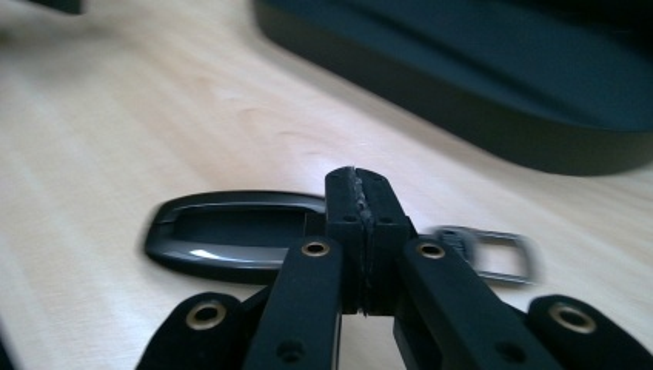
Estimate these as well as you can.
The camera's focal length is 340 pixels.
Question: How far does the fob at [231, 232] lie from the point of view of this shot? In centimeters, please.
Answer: Around 11.6 cm.

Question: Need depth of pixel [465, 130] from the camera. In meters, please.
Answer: About 0.164 m from the camera.

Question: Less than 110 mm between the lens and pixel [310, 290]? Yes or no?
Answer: Yes.

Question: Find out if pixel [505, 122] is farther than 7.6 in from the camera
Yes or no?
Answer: No.

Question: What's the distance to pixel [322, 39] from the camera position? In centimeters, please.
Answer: Somewhere near 19.2 cm.

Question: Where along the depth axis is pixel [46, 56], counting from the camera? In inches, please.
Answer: Somewhere near 9.1 in.

